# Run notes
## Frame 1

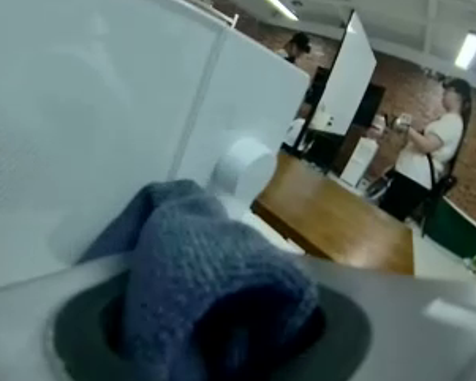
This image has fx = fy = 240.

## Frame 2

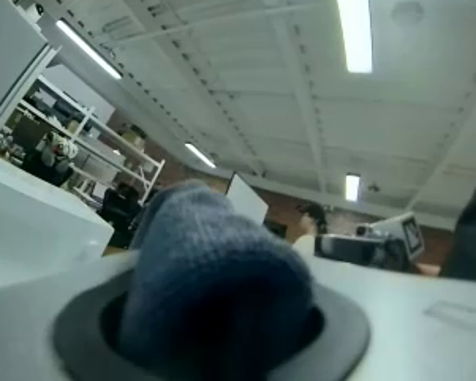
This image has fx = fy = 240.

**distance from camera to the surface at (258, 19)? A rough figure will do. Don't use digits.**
One hundred seventy-nine centimetres

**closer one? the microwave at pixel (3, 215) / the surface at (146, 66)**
The microwave at pixel (3, 215)

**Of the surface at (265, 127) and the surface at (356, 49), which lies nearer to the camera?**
The surface at (356, 49)

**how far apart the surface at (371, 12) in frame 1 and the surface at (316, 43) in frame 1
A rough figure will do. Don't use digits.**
One hundred thirty-nine centimetres

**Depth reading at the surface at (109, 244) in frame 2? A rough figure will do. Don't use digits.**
Two hundred seventy-one centimetres

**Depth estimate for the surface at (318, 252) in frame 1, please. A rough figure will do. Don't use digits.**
Fifty-three centimetres

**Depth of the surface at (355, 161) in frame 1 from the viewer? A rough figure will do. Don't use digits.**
Three hundred ninety-nine centimetres

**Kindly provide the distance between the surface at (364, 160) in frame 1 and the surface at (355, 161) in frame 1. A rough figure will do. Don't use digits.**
Sixteen centimetres

